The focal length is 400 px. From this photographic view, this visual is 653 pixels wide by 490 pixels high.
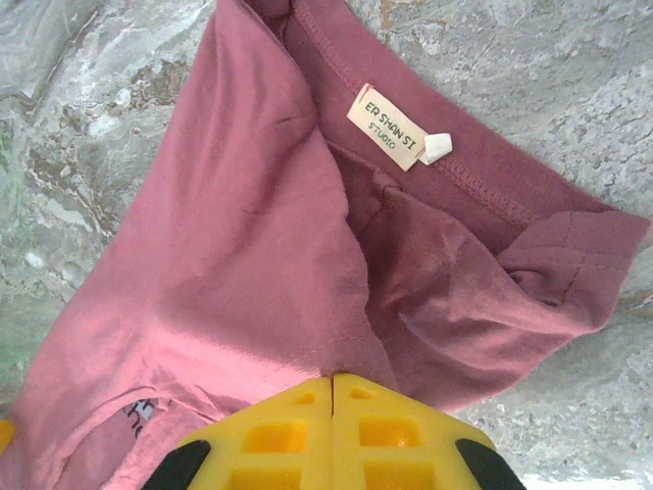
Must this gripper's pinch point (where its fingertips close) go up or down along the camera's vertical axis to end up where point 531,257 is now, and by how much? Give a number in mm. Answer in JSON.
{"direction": "up", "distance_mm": 31}

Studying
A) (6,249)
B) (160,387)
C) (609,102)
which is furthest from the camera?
(6,249)

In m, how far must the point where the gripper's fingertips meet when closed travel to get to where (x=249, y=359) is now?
0.074

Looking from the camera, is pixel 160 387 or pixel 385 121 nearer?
pixel 385 121

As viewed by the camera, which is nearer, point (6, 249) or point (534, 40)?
point (534, 40)

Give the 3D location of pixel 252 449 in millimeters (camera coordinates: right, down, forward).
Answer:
(-13, 36, 70)

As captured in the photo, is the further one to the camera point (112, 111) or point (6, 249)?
point (6, 249)

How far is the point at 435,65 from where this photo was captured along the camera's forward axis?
0.523ft

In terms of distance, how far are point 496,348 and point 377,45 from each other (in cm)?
13.1

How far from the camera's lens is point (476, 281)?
0.447ft

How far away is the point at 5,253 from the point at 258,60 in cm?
35.8

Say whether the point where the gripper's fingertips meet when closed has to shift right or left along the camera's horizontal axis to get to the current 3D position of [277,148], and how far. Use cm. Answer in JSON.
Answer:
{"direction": "left", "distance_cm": 2.4}

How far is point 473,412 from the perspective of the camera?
0.160 meters

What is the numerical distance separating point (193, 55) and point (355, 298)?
182 millimetres

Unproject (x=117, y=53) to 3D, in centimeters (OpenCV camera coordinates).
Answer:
(-14.3, -13.1, 26.8)

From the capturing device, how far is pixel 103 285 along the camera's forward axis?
277 mm

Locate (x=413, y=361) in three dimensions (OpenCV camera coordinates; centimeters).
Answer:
(3.4, 4.6, 15.7)

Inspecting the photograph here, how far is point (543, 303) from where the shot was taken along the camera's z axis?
0.125m

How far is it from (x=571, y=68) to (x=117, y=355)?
0.303m

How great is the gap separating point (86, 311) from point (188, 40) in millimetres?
201

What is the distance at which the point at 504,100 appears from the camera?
0.482 ft

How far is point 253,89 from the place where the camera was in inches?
7.23

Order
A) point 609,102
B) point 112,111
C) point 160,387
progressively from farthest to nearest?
1. point 112,111
2. point 160,387
3. point 609,102

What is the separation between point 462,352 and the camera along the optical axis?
147 mm

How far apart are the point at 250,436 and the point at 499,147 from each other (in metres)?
0.129

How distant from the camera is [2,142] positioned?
370 millimetres

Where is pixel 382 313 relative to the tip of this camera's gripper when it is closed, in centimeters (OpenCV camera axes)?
(2.1, -0.7, 7.2)
